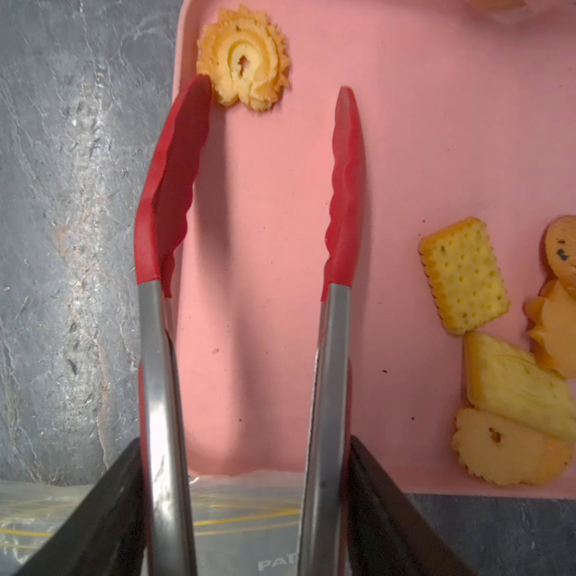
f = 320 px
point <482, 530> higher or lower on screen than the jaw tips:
Lower.
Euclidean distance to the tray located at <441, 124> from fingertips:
166 millimeters.
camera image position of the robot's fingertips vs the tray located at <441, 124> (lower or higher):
Lower.
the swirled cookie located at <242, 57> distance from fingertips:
153 millimeters.
